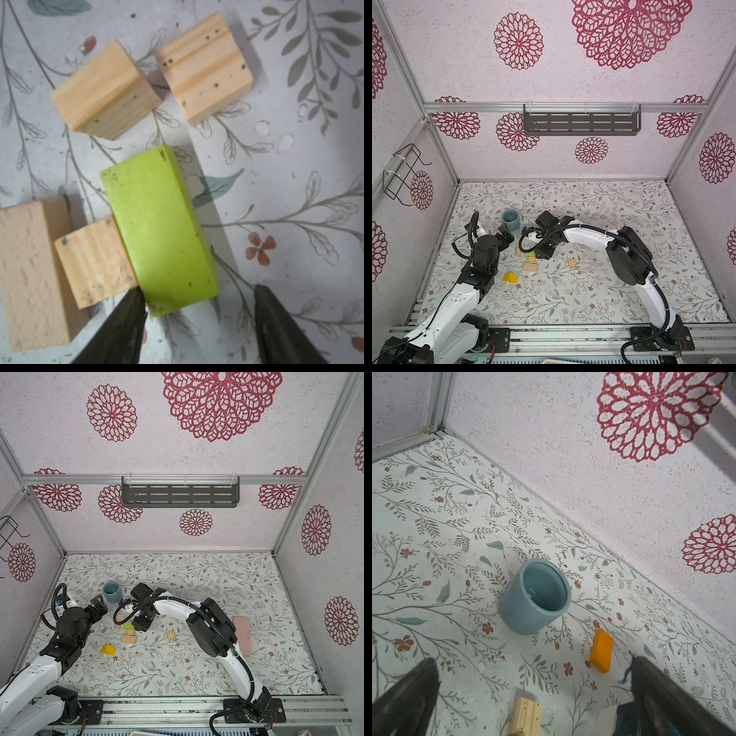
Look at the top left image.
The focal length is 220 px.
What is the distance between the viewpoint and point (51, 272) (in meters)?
0.098

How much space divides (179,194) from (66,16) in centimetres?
9.9

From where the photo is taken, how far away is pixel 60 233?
10.4 cm

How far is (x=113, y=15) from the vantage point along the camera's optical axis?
0.336 feet

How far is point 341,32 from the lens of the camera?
8.4 centimetres

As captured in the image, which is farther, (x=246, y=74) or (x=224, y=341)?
(x=224, y=341)

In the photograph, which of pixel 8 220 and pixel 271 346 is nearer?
pixel 271 346

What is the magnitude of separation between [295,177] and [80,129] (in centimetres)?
8.9

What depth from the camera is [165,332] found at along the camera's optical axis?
106 millimetres

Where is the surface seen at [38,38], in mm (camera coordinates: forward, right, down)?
(110, -70, -66)

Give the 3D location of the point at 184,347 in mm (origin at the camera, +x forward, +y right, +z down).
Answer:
(104, 2, 74)

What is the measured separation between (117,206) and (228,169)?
0.050 m

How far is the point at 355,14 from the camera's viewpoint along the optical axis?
3.27 inches

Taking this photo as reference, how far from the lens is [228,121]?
95 millimetres

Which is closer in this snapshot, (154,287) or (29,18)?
(154,287)

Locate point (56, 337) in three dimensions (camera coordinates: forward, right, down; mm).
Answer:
(99, -53, 63)

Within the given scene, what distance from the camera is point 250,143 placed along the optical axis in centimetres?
9.4

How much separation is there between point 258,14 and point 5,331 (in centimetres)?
19.1

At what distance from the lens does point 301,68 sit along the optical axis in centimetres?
8.8

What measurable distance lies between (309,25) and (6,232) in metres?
0.157

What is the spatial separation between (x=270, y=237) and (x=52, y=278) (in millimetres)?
96
